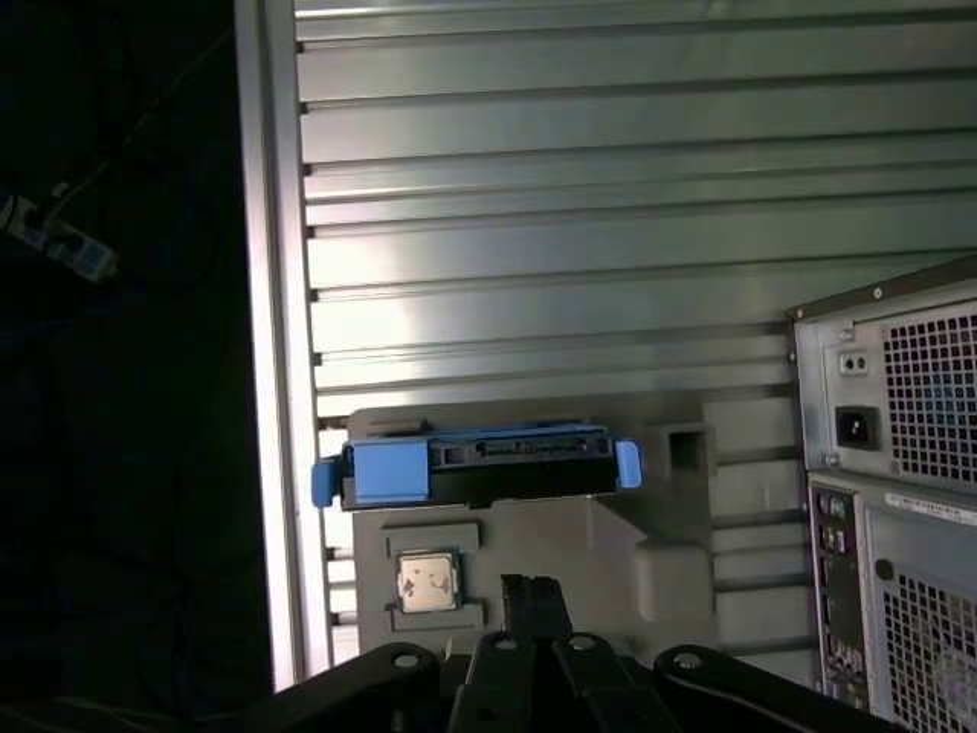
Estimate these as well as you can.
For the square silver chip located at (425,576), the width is 0.034 m.
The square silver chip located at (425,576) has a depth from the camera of 0.349 m.
